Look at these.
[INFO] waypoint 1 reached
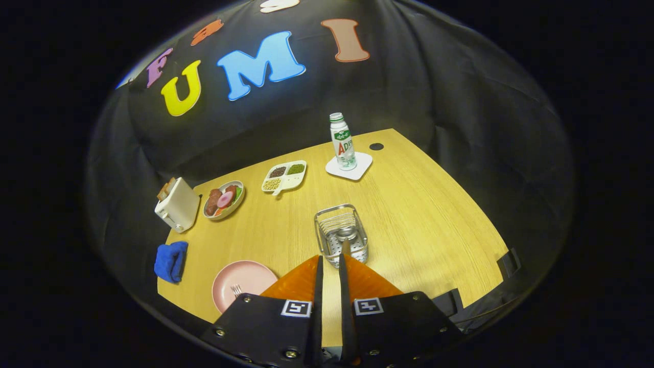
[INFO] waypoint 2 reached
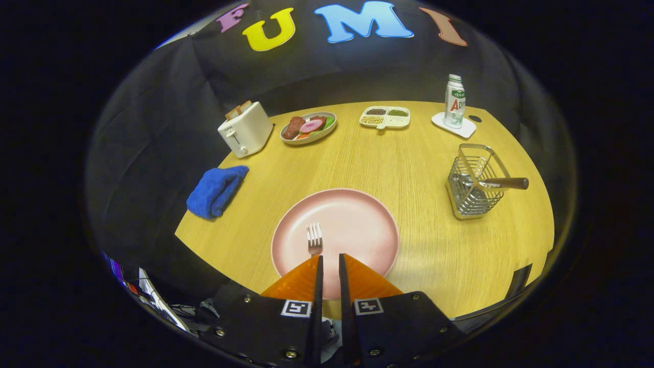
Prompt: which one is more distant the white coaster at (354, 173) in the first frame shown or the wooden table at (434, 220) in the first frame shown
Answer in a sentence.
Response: The white coaster lies farther out.

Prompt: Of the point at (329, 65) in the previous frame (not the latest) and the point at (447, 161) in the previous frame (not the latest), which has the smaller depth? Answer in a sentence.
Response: That would be the point at (329, 65) in the previous frame (not the latest).

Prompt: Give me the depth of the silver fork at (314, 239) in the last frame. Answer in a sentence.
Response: Its depth is about 26.3 centimeters.

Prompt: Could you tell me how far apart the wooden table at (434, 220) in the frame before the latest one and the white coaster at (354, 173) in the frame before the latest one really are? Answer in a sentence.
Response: It's about 27.4 centimeters.

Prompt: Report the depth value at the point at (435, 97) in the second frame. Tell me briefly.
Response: About 51.2 centimeters.

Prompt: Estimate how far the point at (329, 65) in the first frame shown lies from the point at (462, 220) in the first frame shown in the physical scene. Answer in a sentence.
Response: I'd say 73.7 centimeters.

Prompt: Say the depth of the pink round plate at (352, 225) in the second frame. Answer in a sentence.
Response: It's about 26.6 centimeters away.

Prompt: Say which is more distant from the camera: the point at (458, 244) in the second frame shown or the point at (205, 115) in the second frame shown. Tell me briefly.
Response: The point at (205, 115) in the second frame shown.

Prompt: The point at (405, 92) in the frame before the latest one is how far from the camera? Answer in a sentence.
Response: The point at (405, 92) in the frame before the latest one sits about 56.4 centimeters away.

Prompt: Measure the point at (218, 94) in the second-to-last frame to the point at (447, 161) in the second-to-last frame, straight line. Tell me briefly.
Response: Somewhere around 109.7 centimeters.

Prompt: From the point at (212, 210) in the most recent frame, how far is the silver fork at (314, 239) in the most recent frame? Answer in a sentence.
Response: It's about 29.9 centimeters.

